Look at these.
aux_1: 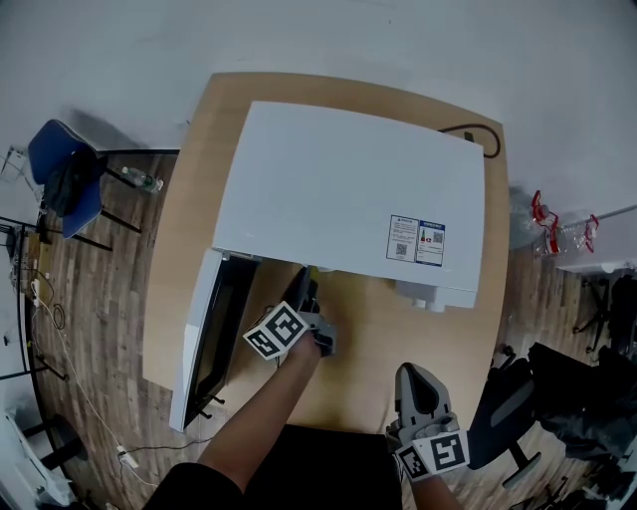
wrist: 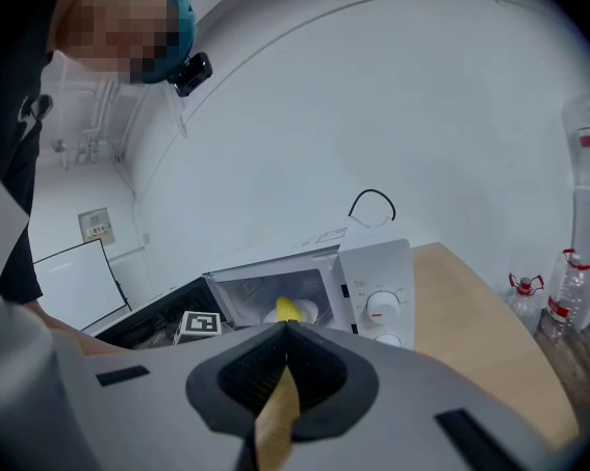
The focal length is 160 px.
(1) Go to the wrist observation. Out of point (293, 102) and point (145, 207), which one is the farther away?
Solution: point (145, 207)
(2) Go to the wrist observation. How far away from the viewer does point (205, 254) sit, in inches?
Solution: 44.6 inches
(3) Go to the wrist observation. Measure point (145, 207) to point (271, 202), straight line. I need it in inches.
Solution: 72.9 inches
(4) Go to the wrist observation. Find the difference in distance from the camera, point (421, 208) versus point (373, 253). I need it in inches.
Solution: 15.2 inches
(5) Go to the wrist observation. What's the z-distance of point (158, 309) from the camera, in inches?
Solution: 9.3 inches
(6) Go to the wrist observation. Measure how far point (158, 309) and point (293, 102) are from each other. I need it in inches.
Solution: 36.0 inches
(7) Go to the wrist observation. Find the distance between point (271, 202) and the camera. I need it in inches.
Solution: 31.5 inches
